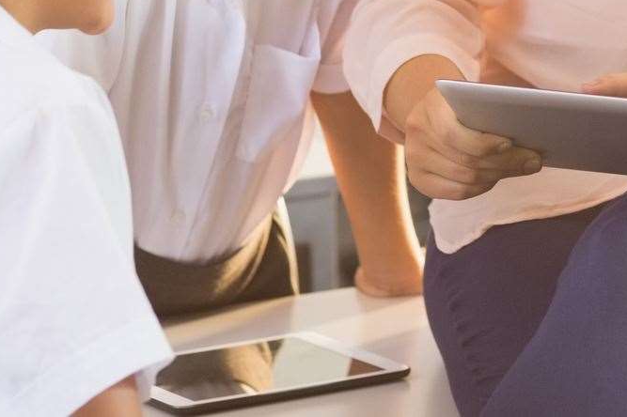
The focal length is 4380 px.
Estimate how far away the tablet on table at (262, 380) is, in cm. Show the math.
Endpoints: (155, 409), (404, 364)
Physical size ≈ 17.3 cm
Size in the image = √((404 − 155)² + (409 − 364)²) = 253 px
Distance = focal length × physical size ÷ size in the image = 4380 × 17.3 ÷ 253 = 299.5 cm
